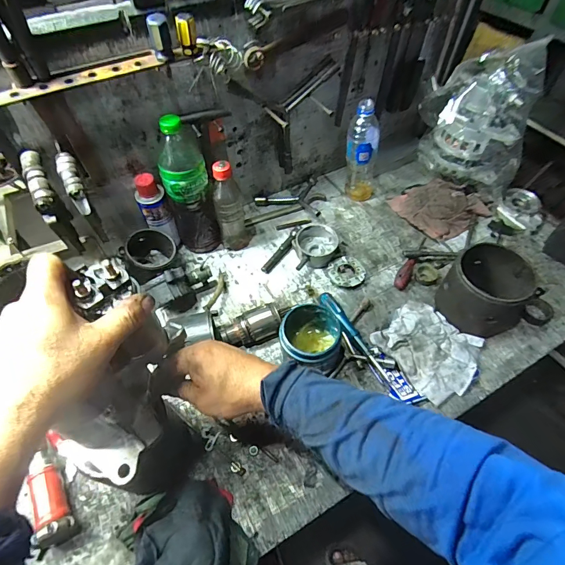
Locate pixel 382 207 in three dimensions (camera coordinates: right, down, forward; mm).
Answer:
(227, -170, 824)

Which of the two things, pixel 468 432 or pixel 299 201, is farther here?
pixel 299 201

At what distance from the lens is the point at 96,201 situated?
2.127 ft

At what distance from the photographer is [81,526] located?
487mm

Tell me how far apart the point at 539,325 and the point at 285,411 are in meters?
0.54

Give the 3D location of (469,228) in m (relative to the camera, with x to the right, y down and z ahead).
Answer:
(0.396, -0.114, 0.771)

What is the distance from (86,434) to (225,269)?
41.0 cm

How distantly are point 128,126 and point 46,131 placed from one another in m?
0.11

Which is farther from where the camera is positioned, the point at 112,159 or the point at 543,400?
the point at 543,400

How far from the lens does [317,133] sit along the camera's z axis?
0.79 metres

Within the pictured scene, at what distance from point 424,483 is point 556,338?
0.50 metres

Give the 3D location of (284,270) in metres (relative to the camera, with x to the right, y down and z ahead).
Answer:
(0.005, -0.024, 0.724)

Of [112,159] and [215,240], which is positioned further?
[215,240]

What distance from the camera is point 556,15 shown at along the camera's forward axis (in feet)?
3.75

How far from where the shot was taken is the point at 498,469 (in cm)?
28.1

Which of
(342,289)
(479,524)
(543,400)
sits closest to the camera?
(479,524)

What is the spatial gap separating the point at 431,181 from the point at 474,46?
0.97m

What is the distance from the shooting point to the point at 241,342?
0.60 m

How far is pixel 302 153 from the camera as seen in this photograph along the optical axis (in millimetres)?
803

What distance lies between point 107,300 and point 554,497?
0.37 meters

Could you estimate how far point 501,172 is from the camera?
77.2 centimetres

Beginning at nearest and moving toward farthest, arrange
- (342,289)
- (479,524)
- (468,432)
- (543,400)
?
1. (479,524)
2. (468,432)
3. (342,289)
4. (543,400)

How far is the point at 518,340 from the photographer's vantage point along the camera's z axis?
0.63m
